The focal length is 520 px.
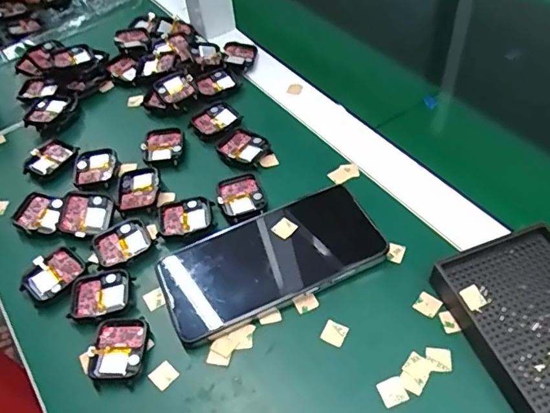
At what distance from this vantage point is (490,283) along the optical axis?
0.349 meters

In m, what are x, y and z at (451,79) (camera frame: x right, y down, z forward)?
(0.326, -0.233, 0.952)

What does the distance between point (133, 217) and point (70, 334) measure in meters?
0.104

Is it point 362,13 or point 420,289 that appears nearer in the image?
point 420,289

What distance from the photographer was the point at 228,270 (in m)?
0.383

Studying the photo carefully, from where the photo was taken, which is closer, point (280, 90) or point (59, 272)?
point (59, 272)

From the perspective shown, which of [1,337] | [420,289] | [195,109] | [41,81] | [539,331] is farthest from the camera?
[1,337]

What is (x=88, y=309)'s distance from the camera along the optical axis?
14.87 inches

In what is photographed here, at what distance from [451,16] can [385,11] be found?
1064 mm

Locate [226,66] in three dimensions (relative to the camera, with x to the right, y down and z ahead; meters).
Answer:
(-0.052, -0.150, 0.551)

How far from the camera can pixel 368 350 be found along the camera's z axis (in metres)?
0.344

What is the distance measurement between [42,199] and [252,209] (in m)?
0.183

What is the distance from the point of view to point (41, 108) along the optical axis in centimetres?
52.1

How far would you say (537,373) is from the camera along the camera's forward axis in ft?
1.015

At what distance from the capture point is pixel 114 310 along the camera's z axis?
0.370 meters

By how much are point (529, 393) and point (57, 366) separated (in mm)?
307

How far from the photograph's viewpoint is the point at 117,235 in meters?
0.417

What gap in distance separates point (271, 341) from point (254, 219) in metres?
0.100

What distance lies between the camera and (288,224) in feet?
1.317

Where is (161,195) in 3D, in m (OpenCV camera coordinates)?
(-0.098, -0.010, 0.444)

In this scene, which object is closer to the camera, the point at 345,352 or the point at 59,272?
the point at 345,352

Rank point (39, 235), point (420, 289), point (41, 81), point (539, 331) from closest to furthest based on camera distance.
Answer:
point (539, 331) < point (420, 289) < point (39, 235) < point (41, 81)

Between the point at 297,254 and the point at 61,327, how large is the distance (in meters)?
0.182
